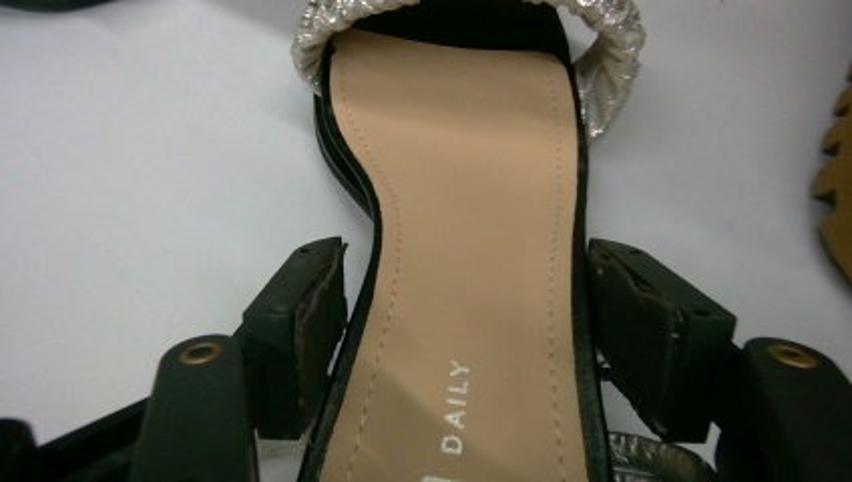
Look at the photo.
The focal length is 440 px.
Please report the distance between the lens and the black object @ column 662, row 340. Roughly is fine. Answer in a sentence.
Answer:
It's roughly 8 cm from the lens.
